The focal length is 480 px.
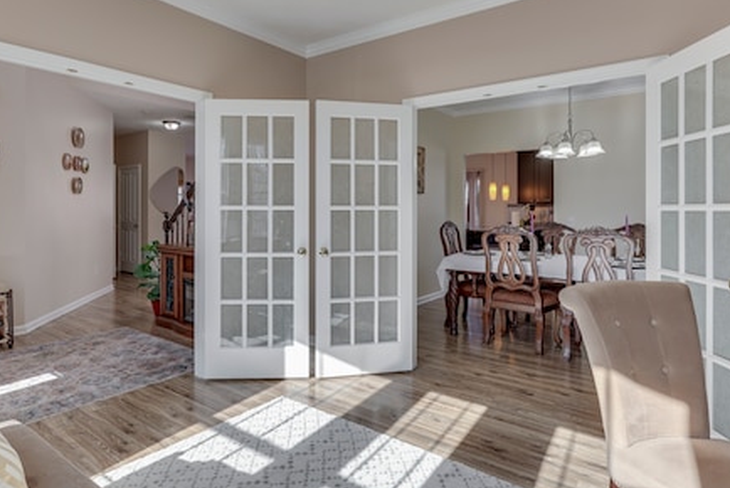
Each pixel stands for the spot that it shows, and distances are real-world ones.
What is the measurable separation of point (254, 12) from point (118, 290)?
201 inches

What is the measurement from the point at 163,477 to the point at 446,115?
20.1ft

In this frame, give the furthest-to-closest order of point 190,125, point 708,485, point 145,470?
point 190,125 > point 145,470 > point 708,485

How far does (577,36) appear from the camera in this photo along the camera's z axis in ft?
10.4

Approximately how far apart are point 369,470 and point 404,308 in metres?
1.61

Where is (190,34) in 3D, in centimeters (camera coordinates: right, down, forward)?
(-128, -154, 333)

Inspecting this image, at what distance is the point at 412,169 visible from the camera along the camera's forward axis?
12.7ft

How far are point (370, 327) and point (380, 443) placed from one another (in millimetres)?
1230

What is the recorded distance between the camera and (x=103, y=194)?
6398mm

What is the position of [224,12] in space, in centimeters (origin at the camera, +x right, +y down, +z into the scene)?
(-108, -177, 348)

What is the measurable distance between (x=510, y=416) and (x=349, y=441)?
3.49 feet

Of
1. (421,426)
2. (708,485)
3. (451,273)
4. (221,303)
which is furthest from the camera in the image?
(451,273)

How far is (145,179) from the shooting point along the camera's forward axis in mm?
7979

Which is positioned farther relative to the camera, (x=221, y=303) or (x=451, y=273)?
(x=451, y=273)

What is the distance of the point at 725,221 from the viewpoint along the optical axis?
247 cm

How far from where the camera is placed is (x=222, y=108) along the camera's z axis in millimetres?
3405

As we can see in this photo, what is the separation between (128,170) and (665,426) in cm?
856

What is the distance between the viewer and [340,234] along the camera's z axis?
3.75m

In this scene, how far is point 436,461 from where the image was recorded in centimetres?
256

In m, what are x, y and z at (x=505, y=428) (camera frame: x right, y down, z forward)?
(0.79, 1.06, 2.99)

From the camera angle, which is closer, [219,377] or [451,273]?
[219,377]

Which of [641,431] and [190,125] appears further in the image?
[190,125]

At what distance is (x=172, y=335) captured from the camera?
462cm
